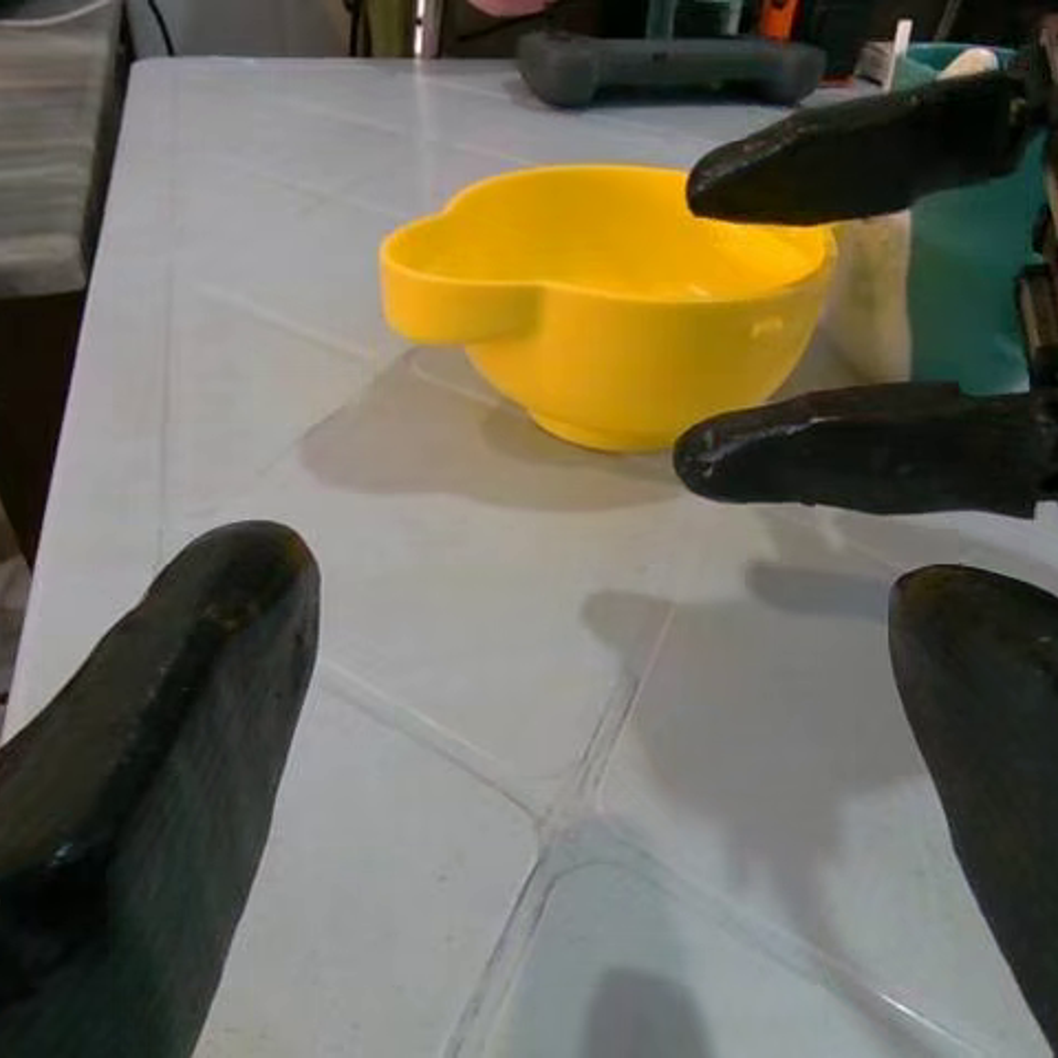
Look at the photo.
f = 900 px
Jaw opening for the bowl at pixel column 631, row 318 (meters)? 0.111 m
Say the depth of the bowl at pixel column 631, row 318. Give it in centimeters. 20.7 cm
